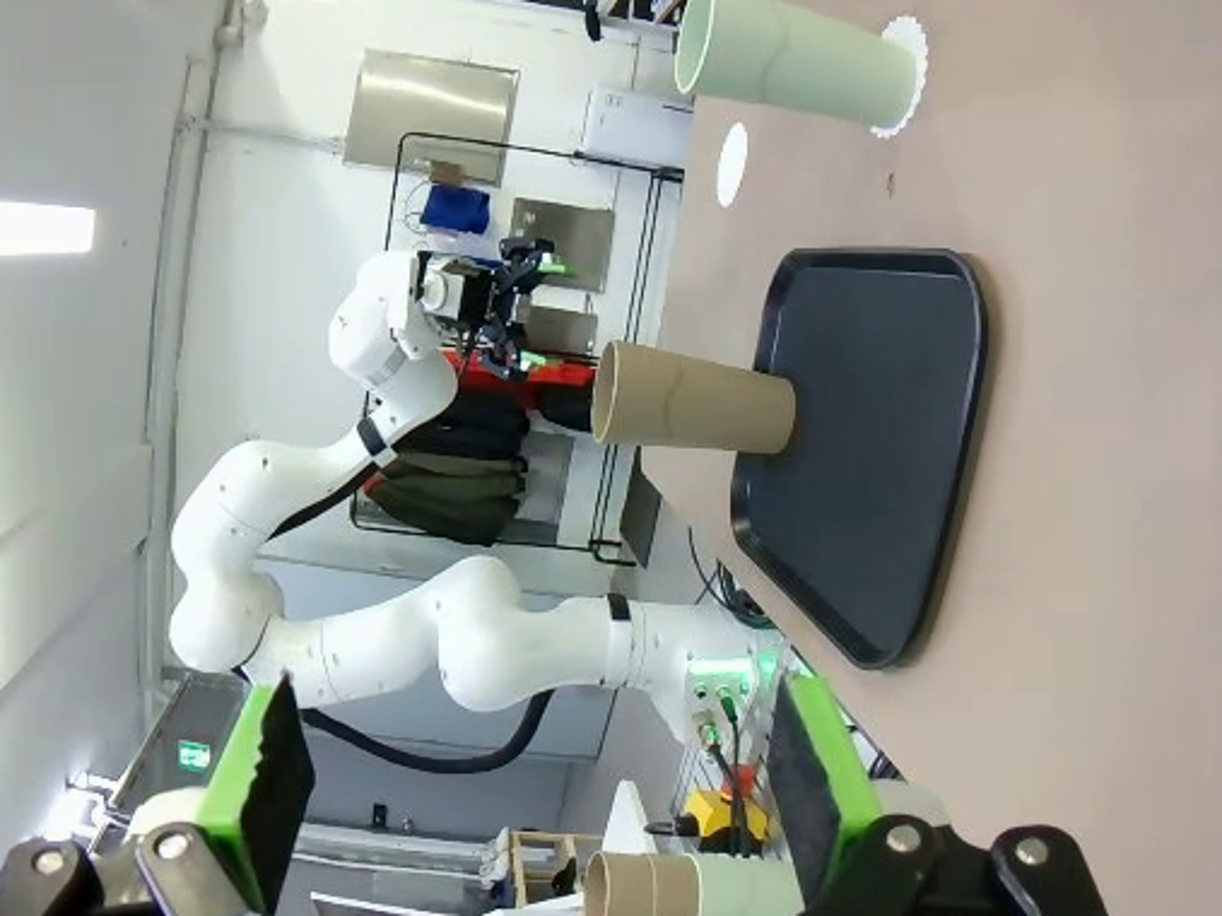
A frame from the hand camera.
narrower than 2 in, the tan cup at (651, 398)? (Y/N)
N

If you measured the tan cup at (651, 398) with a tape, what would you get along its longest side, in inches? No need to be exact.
7 in

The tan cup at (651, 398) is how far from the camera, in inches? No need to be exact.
26 in

